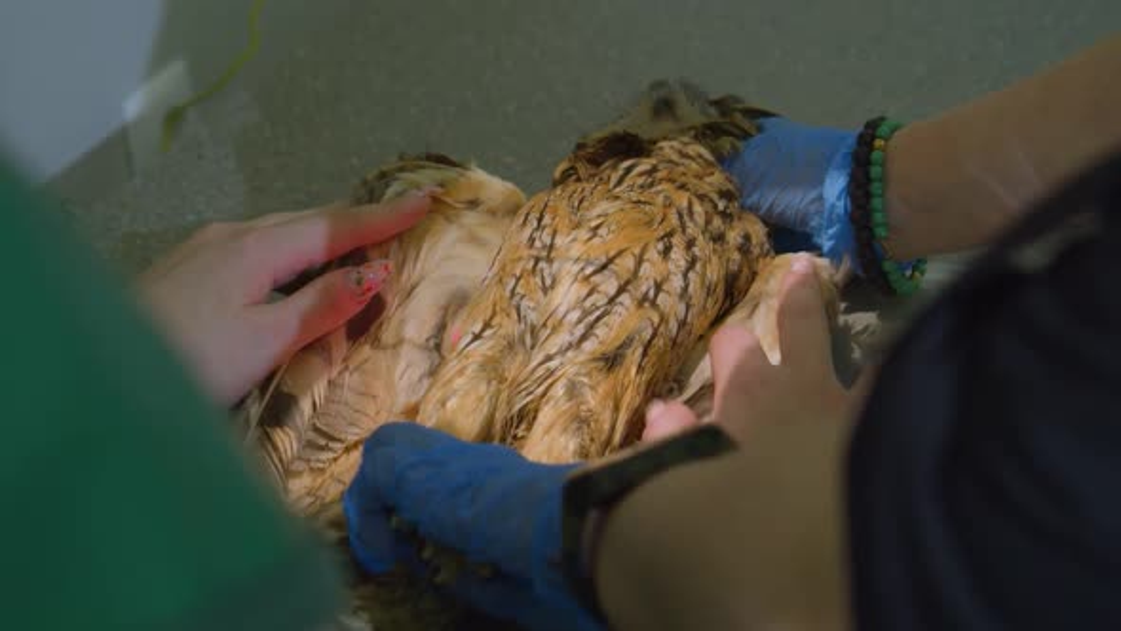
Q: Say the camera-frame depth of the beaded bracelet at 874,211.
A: Somewhere near 0.563 m.
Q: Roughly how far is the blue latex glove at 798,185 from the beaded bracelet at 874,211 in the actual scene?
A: It's about 0.037 m.
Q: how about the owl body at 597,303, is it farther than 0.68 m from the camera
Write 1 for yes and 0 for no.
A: 0
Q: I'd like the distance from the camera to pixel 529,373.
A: 0.525 m or so.
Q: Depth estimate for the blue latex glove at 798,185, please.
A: About 0.586 m.
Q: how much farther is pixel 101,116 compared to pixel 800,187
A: Something like 0.173 m.
